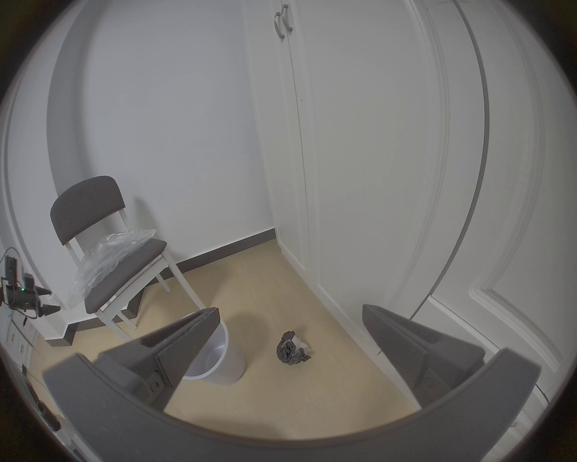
- Which is nearer in depth, pixel <314, 224> or pixel <198, 280>?
- Pixel <314, 224>.
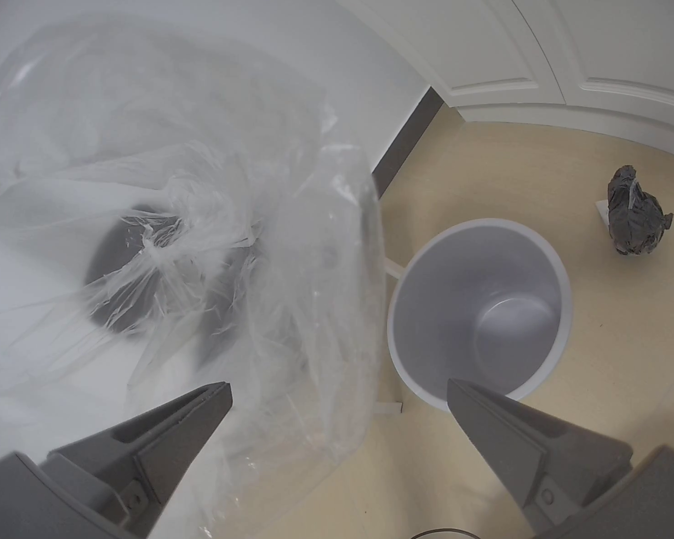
- Which is nearer in depth, pixel <392, 480> or pixel <441, 255>?
- Pixel <441, 255>.
